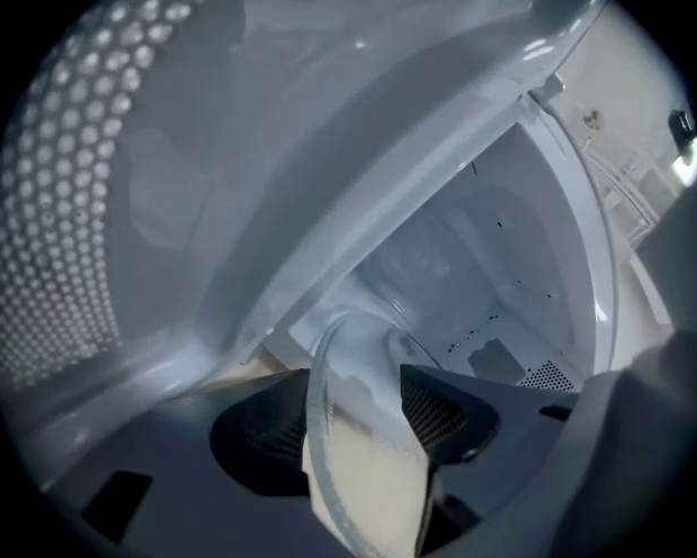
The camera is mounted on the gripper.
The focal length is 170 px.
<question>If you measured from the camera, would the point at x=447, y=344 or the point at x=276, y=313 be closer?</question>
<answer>The point at x=276, y=313</answer>
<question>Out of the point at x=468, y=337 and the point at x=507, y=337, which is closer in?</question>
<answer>The point at x=507, y=337</answer>
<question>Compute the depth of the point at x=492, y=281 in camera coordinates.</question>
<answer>25.8 cm</answer>
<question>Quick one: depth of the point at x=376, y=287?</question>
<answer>34.1 cm</answer>
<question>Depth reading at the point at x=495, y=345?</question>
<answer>23.3 cm</answer>
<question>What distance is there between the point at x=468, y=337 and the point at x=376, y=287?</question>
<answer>22.4 cm</answer>
